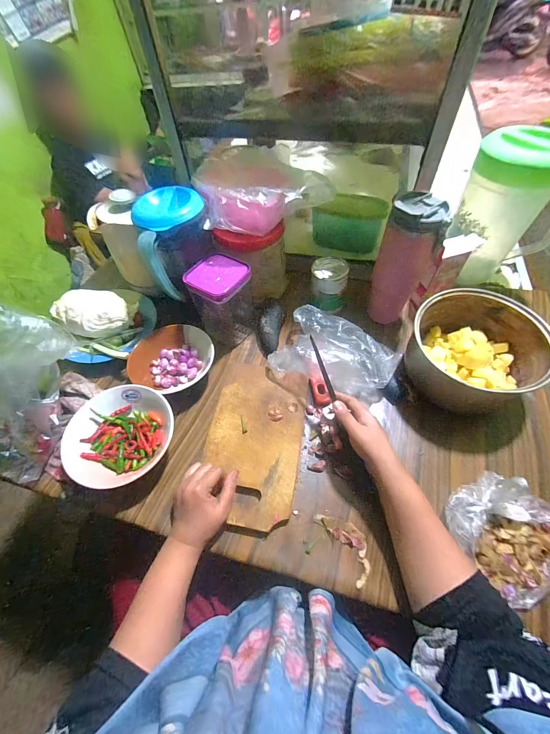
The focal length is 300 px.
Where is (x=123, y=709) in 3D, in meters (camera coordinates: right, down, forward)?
(-0.126, 0.284, 0.247)

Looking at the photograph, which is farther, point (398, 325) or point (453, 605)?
point (398, 325)

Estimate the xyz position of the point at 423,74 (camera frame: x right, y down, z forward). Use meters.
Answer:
(0.210, -0.412, 0.419)

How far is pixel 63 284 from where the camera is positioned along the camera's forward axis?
166.6cm

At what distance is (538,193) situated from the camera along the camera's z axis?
1.747 ft

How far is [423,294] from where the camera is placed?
61.3 cm

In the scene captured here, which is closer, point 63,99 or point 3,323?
point 3,323

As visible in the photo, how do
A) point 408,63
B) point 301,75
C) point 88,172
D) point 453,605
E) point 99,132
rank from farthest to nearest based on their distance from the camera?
point 99,132 → point 88,172 → point 301,75 → point 408,63 → point 453,605

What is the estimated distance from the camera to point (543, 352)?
18.63 inches

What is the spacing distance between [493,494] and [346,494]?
196mm

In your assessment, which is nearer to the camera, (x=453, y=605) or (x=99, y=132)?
(x=453, y=605)

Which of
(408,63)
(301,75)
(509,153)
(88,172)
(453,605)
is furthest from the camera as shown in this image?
(88,172)

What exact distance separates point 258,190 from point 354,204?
37.0 centimetres

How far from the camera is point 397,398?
519 mm

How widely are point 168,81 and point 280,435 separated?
0.622 m

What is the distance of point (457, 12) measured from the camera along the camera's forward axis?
36.3 centimetres

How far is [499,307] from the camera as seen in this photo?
20.43 inches

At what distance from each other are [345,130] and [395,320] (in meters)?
0.357

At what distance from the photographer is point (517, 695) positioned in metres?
0.249

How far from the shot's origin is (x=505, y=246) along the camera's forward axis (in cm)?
62.5

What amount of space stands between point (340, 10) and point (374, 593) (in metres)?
0.771

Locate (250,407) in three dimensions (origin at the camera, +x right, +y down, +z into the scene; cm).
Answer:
(-4.3, 7.2, 52.6)

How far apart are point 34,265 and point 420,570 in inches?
79.95
